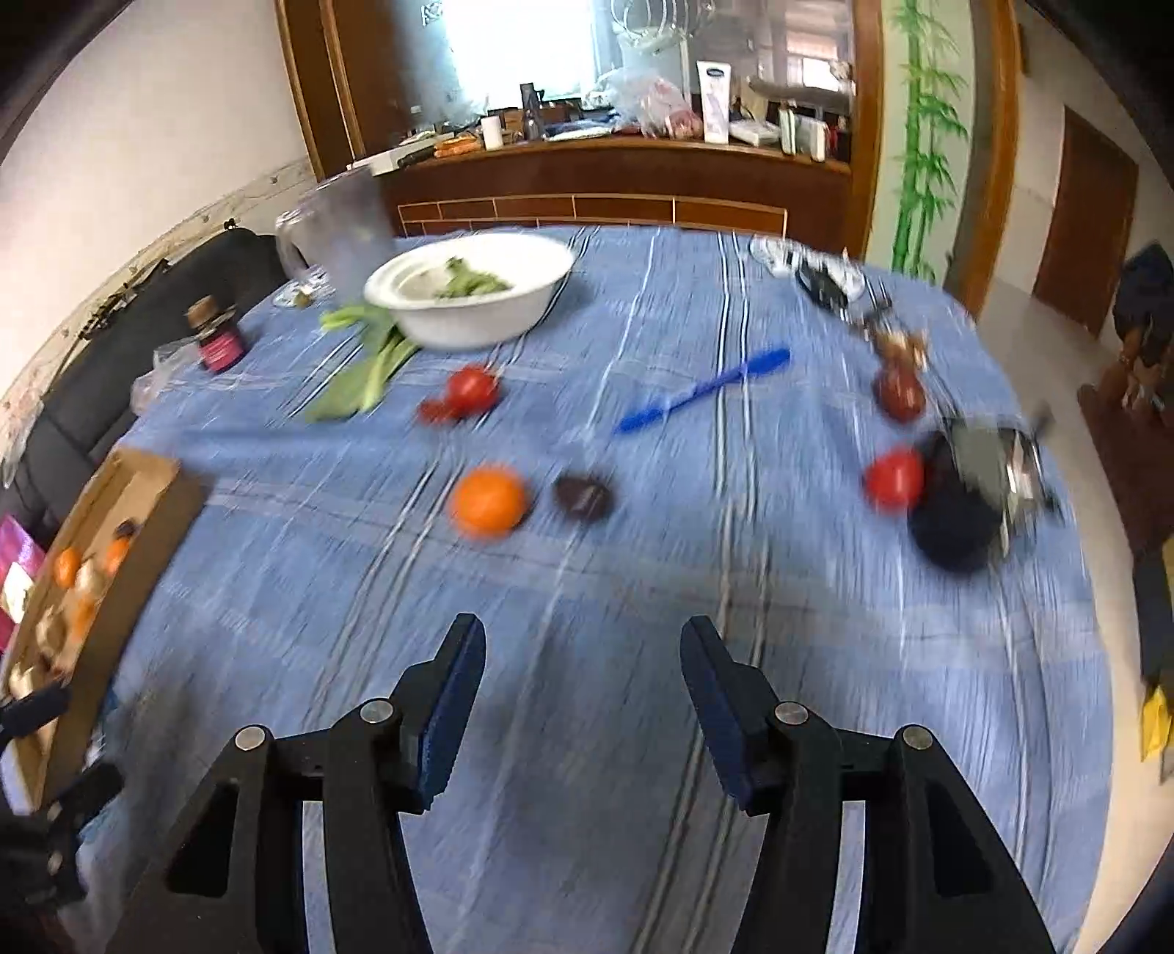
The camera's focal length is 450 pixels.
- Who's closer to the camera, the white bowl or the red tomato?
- The red tomato is nearer the lens.
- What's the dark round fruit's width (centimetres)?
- Close to 2.7 cm.
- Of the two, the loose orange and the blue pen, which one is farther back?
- The blue pen is further.
